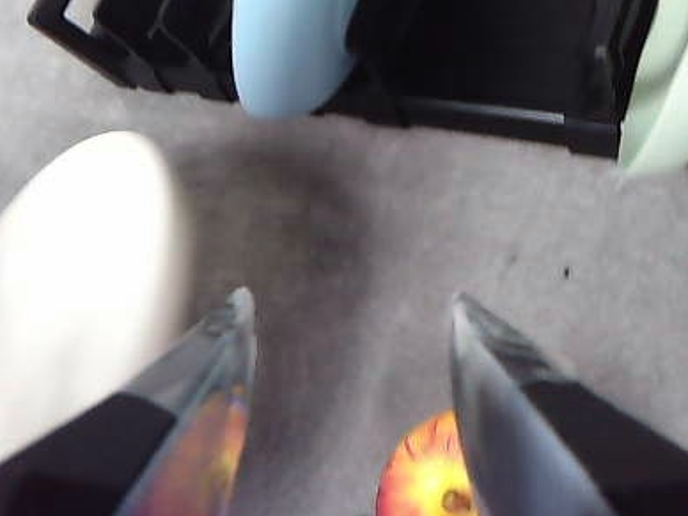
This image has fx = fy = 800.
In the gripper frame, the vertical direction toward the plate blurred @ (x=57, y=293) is down.
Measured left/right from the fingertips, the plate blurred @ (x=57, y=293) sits 15.0 centimetres to the left.
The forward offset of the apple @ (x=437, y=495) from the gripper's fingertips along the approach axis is 9.1 centimetres.
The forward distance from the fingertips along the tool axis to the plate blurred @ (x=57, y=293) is 24.2 centimetres.
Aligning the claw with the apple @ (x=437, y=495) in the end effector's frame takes 2.8 centimetres to the right and 12.5 centimetres down.
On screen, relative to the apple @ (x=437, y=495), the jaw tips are higher.
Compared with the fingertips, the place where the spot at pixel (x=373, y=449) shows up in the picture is lower.
